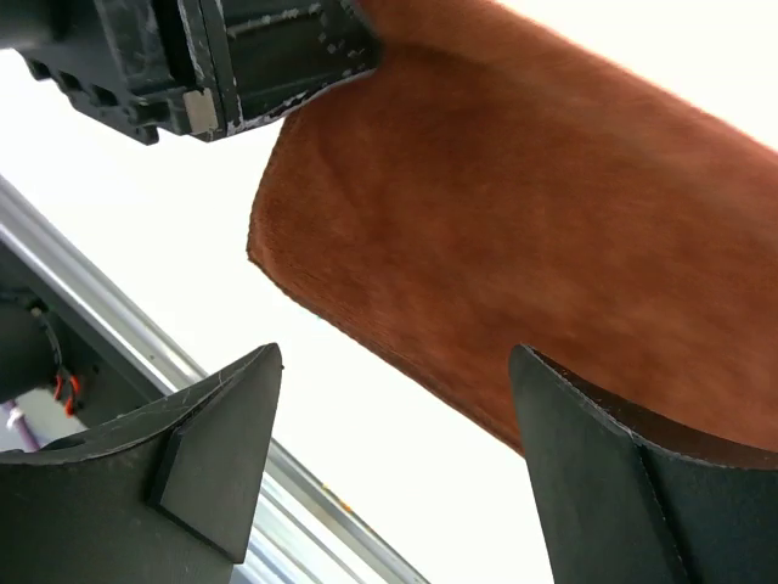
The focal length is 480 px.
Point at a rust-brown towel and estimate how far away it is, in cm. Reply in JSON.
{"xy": [499, 194], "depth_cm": 18.5}
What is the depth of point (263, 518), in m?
0.297
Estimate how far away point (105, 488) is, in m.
0.061
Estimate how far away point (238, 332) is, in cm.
27.0
